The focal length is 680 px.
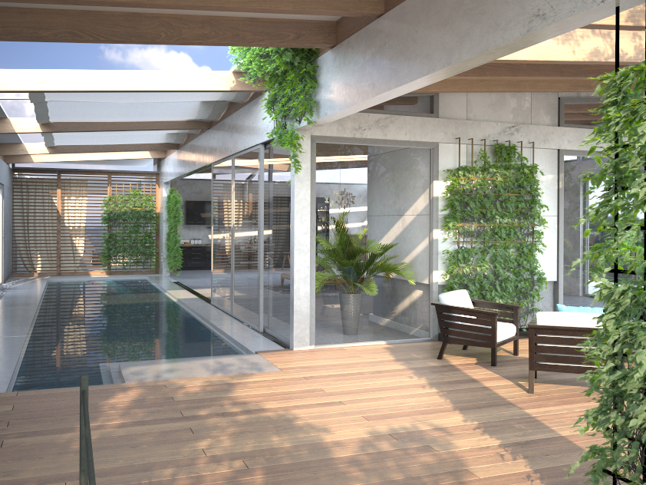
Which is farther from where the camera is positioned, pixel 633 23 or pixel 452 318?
pixel 452 318

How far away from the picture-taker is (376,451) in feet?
15.4

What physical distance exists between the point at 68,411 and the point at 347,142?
15.1ft

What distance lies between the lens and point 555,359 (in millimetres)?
6241

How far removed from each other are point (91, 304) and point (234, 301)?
12.8ft

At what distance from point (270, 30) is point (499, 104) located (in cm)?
394

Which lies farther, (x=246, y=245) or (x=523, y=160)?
(x=246, y=245)

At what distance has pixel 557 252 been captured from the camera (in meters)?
9.79

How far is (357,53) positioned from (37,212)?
1600 centimetres

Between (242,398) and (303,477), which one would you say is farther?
(242,398)

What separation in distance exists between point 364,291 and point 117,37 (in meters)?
4.29

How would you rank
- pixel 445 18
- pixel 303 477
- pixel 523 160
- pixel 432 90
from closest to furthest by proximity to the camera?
pixel 303 477 < pixel 445 18 < pixel 432 90 < pixel 523 160

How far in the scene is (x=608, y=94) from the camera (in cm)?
343

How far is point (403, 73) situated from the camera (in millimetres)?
5559

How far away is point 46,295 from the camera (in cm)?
1544

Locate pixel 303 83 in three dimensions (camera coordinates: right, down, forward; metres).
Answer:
(-0.22, -1.77, 7.54)

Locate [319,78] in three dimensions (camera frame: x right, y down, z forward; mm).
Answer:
(-38, -1808, 7464)

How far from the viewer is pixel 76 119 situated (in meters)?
11.8

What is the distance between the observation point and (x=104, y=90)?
28.8 feet

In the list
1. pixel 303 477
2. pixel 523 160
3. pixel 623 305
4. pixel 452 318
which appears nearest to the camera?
pixel 623 305

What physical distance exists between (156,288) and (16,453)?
12.4m

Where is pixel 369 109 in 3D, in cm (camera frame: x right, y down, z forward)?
(60, -171, 867)

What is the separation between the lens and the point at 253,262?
10.3 m
